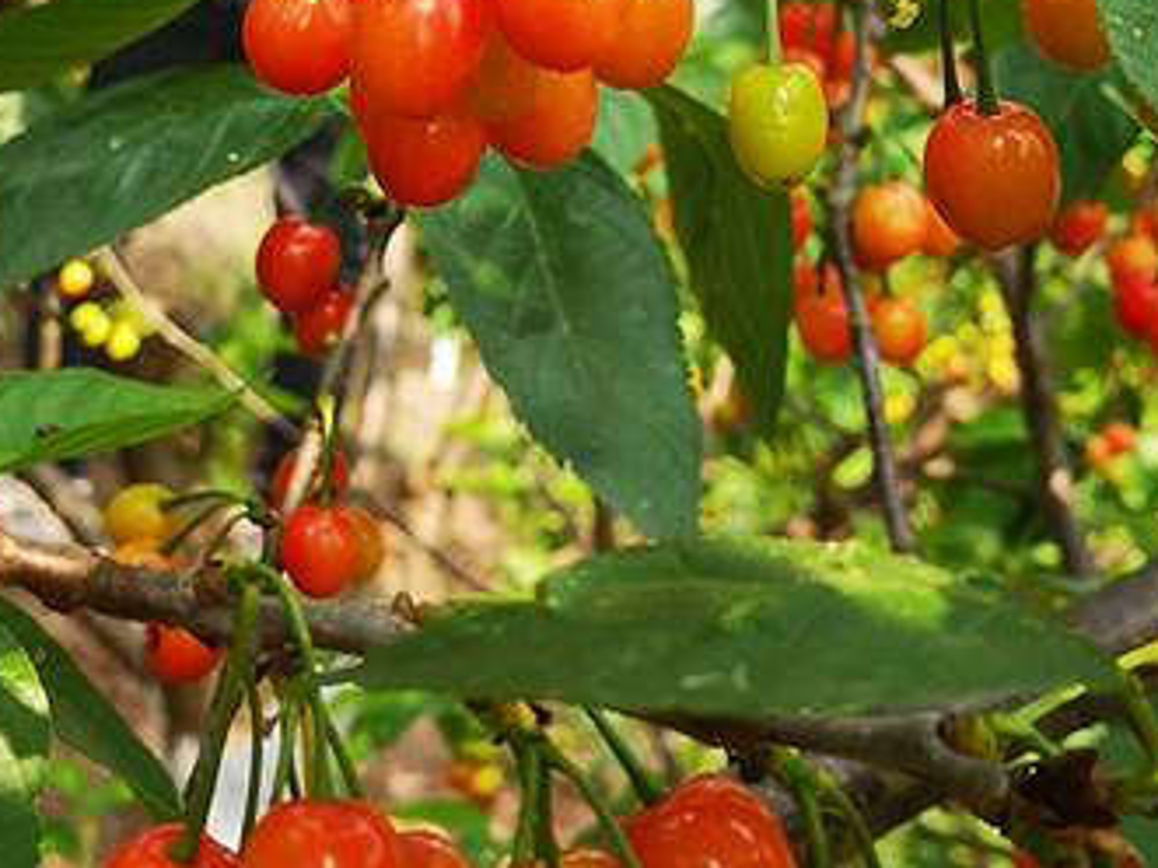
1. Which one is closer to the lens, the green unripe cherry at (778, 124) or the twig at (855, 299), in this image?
That's the green unripe cherry.
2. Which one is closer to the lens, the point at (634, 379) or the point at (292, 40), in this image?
That's the point at (292, 40).
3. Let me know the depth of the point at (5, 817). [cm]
Close to 22.0 cm.
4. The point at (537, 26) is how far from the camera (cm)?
Roughly 22.4 cm from the viewpoint.
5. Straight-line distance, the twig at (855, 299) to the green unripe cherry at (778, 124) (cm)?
Best guess: 15.0 cm.
